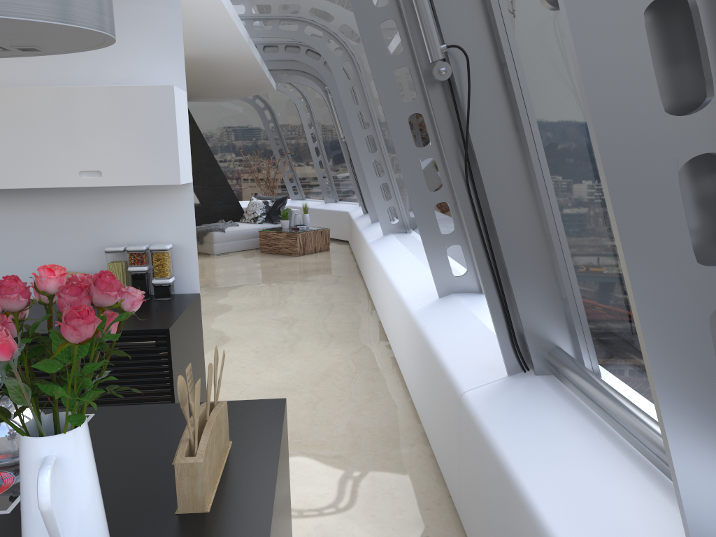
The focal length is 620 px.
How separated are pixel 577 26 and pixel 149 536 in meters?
1.32

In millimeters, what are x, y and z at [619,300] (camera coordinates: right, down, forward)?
(862, 105, 2040)

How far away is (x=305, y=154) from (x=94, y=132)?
10.5 m

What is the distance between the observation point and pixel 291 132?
44.8 feet

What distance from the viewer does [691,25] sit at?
1.20 m

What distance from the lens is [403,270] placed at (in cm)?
537

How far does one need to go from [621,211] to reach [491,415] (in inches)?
54.8

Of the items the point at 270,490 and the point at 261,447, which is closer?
the point at 270,490

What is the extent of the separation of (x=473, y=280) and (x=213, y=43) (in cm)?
429

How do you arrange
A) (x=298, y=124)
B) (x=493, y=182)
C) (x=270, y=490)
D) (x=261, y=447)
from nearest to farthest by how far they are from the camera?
(x=270, y=490) → (x=261, y=447) → (x=493, y=182) → (x=298, y=124)

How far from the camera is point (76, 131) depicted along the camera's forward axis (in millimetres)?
3227

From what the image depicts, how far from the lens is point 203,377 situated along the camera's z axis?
3.79 meters

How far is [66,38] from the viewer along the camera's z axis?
152cm

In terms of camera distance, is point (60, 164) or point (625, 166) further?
point (60, 164)

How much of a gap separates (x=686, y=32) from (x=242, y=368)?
4.27 m

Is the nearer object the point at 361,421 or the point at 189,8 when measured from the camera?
the point at 361,421

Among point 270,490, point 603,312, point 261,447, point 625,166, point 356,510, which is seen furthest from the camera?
point 356,510

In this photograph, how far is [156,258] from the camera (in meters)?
3.55

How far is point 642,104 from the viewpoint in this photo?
3.73 feet

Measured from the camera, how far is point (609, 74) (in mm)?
1123

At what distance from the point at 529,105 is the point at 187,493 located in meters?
1.74

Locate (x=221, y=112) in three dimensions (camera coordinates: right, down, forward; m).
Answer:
(-3.01, -3.44, 13.64)

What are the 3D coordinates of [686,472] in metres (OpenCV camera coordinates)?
(0.68, 0.42, 1.27)
